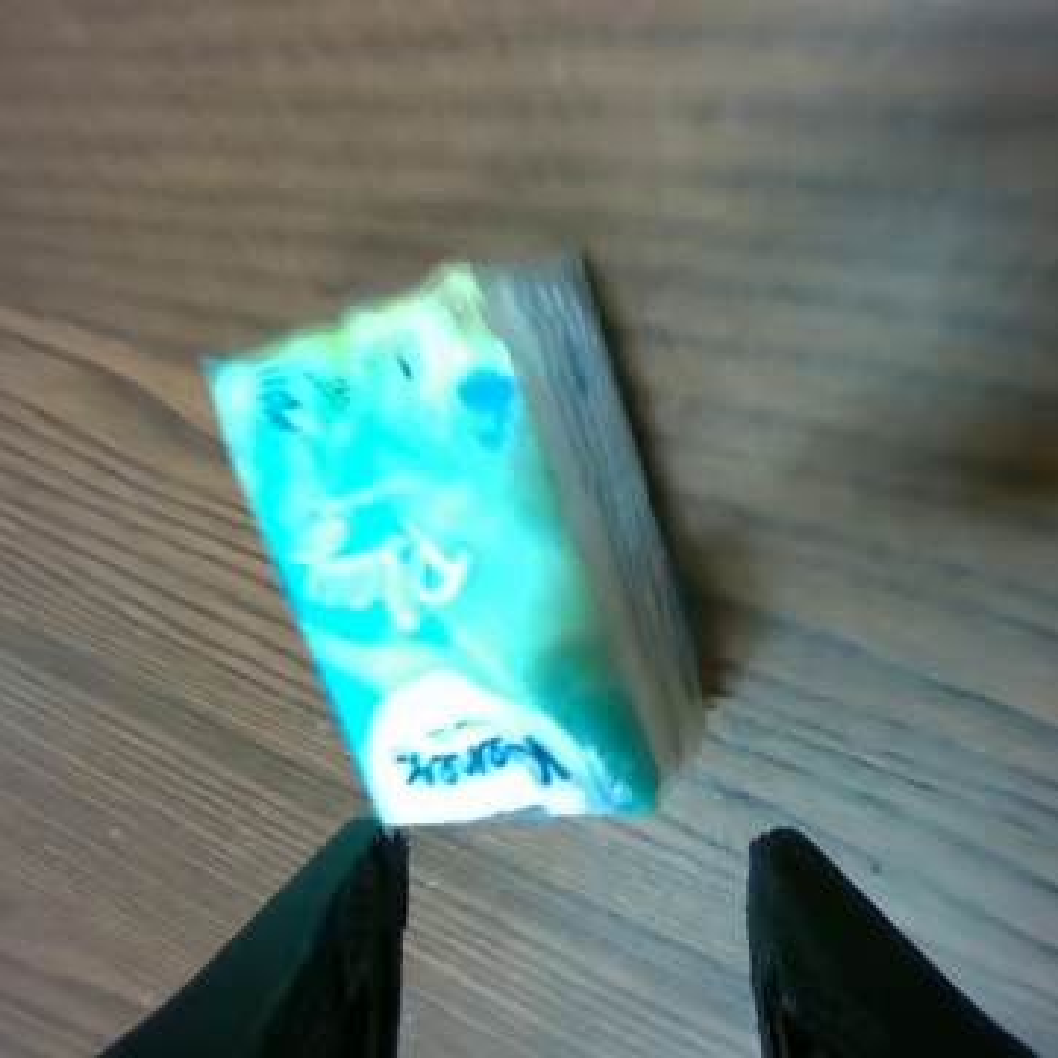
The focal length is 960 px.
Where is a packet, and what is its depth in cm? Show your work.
Position in the image: (421, 421)
Endpoints: (388, 301), (540, 814)
Size in the image = √((540 - 388)² + (814 - 301)²) = 535 px
True size ≈ 6.8 cm
Depth = focal length · true size / size in the image = 960 · 6.8 / 535 = 12.2 cm
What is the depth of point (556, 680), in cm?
12.0
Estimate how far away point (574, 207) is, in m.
0.131
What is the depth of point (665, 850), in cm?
15.7
